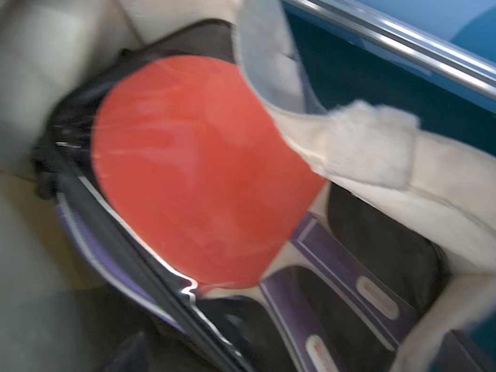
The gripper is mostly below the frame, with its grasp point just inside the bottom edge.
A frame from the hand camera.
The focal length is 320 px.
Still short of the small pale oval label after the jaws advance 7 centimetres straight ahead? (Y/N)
Y.

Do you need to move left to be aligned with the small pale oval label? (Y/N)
N.

